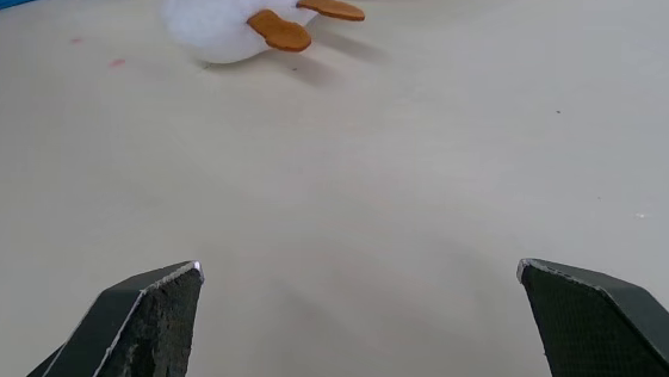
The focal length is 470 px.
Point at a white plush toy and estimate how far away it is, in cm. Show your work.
Position in the image: (233, 11)
Edge pixels: (162, 13), (363, 13)
Span in the image = 363 - 162 = 201 px
Actual span ≈ 9.6 cm
Distance from the camera = focal length × actual span / span in the image = 470 × 9.6 / 201 = 22.4 cm
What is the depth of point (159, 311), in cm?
7.6
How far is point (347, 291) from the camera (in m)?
0.15
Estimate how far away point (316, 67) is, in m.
0.24
